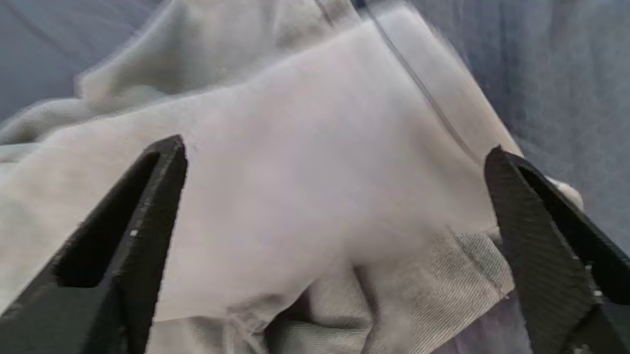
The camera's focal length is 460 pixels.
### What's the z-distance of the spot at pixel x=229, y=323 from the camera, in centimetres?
Roughly 27 centimeters

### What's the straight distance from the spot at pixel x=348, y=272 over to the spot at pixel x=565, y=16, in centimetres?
Roughly 19 centimeters

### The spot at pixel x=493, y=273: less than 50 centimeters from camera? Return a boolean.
True

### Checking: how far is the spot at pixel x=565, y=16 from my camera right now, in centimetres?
Roughly 25 centimeters

